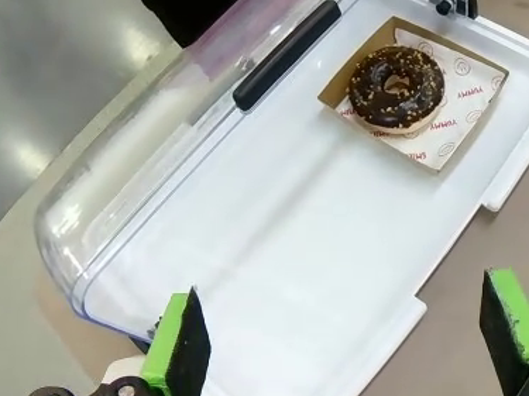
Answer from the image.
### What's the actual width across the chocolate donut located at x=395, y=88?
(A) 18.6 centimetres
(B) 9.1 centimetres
(B)

